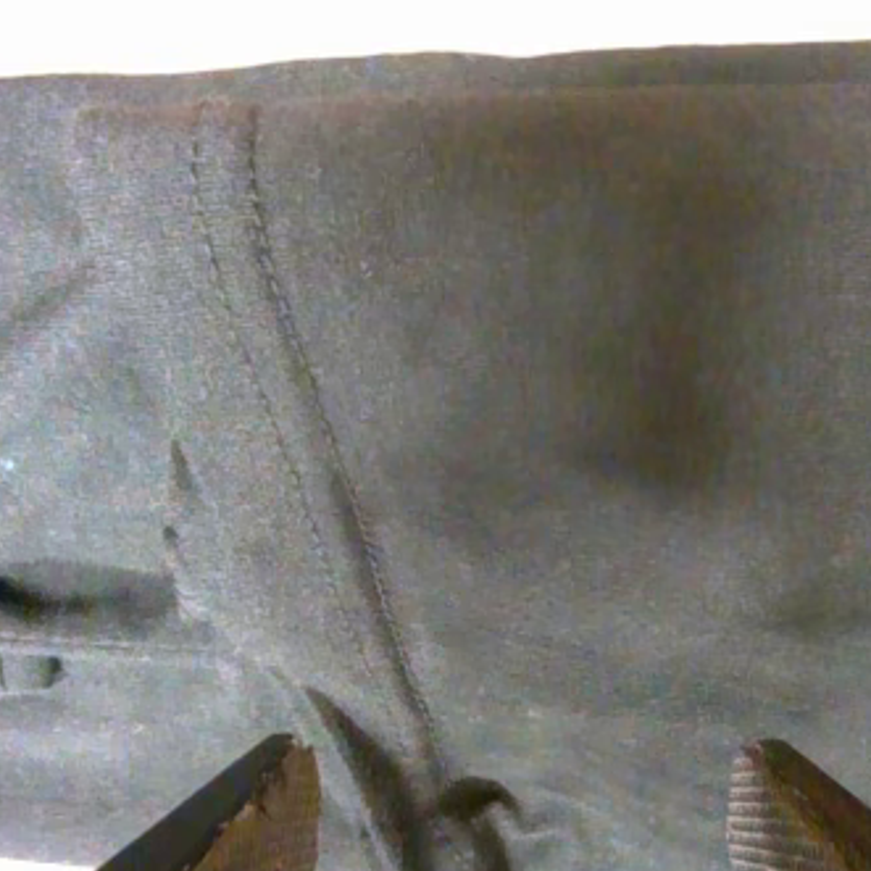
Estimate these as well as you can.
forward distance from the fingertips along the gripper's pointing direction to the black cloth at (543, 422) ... 6.4 centimetres
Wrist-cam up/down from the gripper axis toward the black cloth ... Up
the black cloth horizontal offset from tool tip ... 0.3 centimetres right
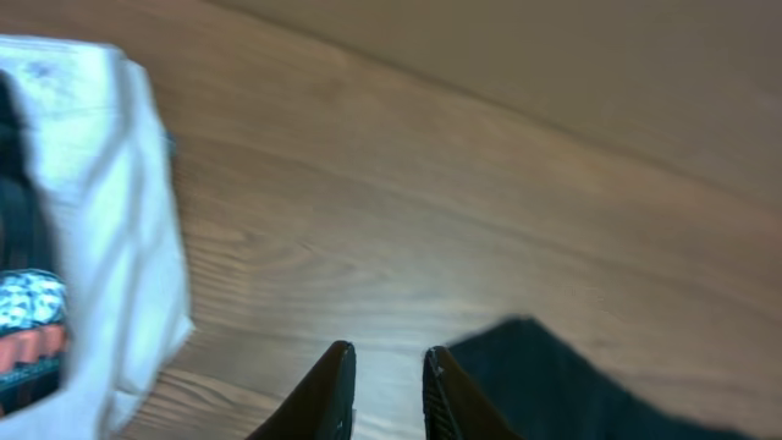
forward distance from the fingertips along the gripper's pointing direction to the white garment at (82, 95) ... 20.0 centimetres
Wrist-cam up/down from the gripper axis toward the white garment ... Up
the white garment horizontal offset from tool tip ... 20.6 centimetres left
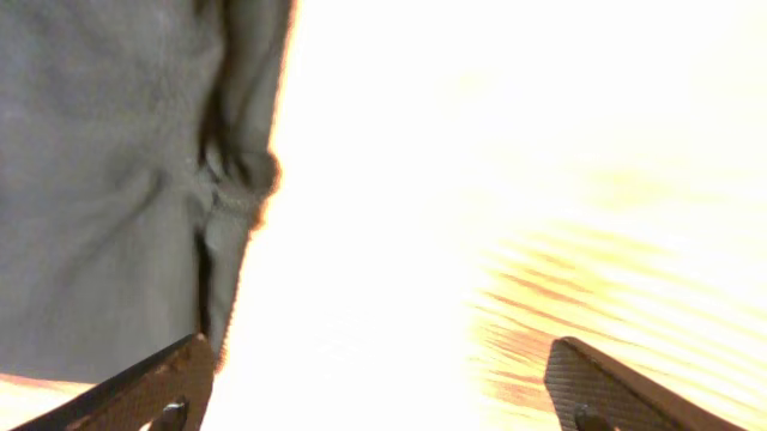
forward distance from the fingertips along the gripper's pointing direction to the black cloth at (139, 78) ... 6.9 centimetres
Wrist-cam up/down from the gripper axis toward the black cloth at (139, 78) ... Up
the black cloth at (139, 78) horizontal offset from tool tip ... 8.4 centimetres left
